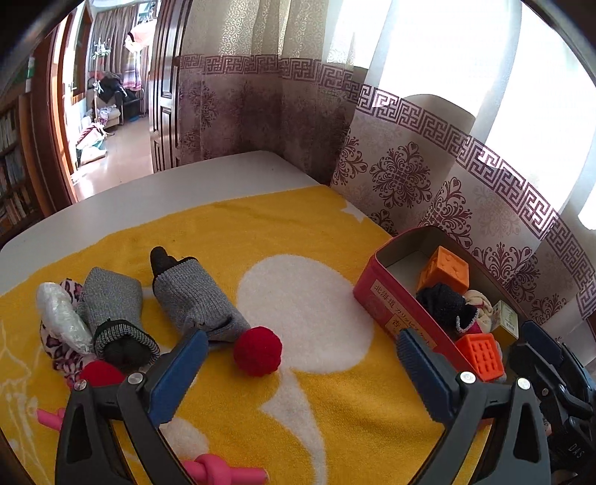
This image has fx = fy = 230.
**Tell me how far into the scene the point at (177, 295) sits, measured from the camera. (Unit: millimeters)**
About 171 mm from the camera.

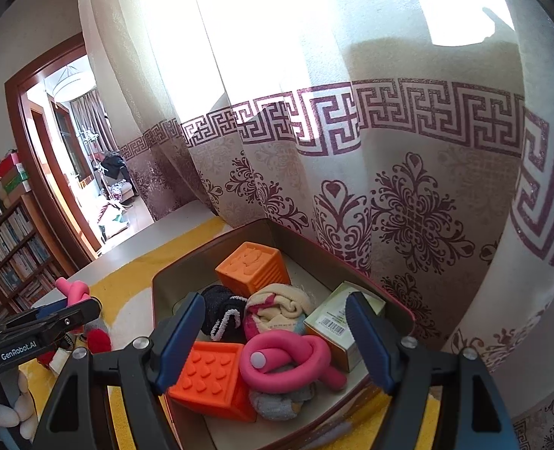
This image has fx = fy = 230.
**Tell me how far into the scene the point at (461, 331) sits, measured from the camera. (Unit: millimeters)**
About 106 mm from the camera.

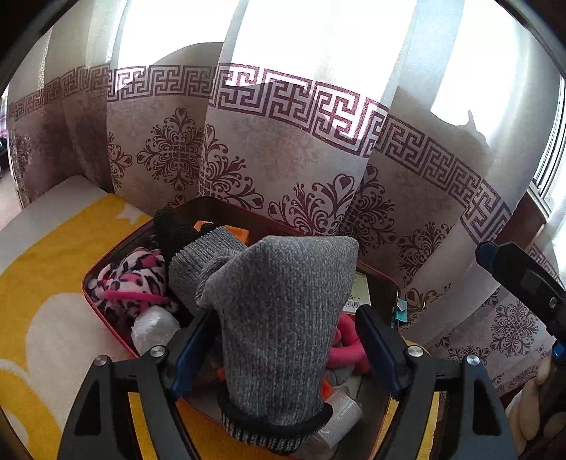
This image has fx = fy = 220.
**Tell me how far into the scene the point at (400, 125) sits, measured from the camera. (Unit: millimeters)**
About 192 mm from the camera.

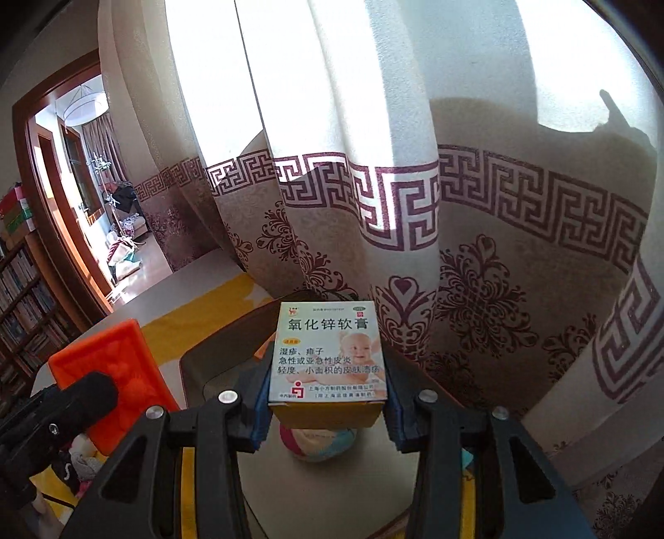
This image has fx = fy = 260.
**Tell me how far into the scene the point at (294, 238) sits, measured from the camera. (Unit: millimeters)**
About 262 mm from the camera.

